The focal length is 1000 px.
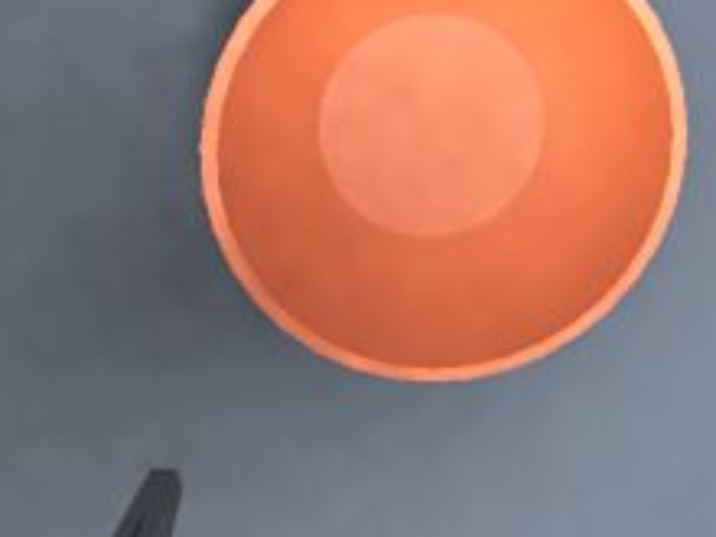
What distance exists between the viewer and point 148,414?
0.256 metres

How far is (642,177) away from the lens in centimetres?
22.0

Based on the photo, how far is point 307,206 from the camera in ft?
0.758

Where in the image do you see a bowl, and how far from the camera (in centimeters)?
(444,141), 23.3 centimeters

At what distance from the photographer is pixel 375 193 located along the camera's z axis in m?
0.237

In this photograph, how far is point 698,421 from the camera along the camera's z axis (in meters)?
0.273
